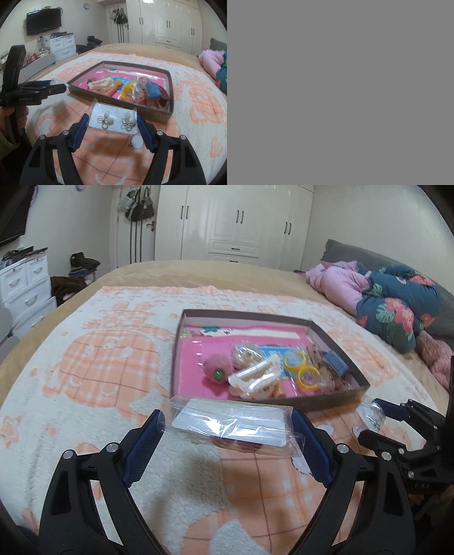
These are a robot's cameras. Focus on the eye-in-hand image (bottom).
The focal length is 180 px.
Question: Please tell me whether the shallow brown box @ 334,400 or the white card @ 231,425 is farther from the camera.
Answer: shallow brown box

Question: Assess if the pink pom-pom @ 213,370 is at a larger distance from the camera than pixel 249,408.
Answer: yes

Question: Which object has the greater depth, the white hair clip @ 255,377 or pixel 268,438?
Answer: white hair clip @ 255,377

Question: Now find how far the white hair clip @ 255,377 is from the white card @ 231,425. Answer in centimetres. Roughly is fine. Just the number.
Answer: 12

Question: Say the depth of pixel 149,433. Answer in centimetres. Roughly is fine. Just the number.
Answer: 9

